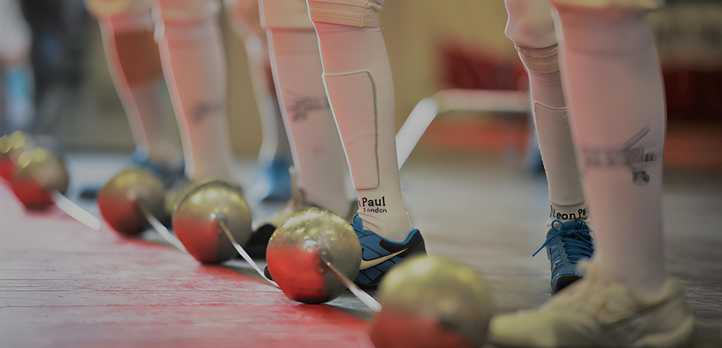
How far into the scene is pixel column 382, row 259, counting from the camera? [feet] Roughly 6.2 ft.
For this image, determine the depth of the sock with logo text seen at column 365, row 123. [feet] Roughly 6.3 ft.
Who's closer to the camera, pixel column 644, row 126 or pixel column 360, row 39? Pixel column 644, row 126.
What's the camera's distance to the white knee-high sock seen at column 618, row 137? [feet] Roughly 5.1 ft.
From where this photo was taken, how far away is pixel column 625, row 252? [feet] Roughly 5.1 ft.
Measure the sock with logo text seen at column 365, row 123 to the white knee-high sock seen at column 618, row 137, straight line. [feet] Roughly 1.6 ft.
